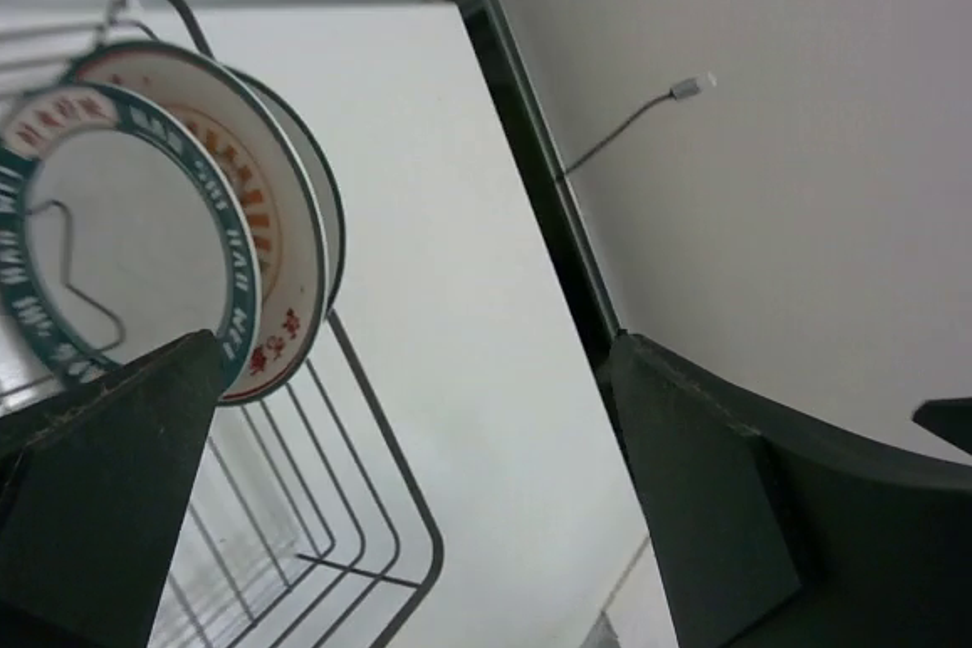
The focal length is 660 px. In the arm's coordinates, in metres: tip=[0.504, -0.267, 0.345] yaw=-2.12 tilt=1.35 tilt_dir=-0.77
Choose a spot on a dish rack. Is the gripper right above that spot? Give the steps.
Dish rack: at (309, 554)
Going straight down, the gripper lands at: (22, 455)
Gap right in the image ≈ 0.200 m
Gap up in the image ≈ -0.056 m
Image right, in the arm's axes = (cos(yaw), sin(yaw)) = (cos(-2.12), sin(-2.12)) = (-0.522, -0.853)
Image up, in the arm's axes = (-sin(yaw), cos(yaw)) = (0.853, -0.522)
Move = gap right × image right + gap up × image up = 0.200 × (-0.522, -0.853) + (-0.056) × (0.853, -0.522) = (-0.152, -0.141) m
New position = tip + move = (0.504, -0.267) + (-0.152, -0.141) = (0.352, -0.408) m
Distance to move = √((-0.152)² + (-0.141)²) = 0.207 m
Lined up (within 0.02 m)? 0.207 ≥ 0.02, so no
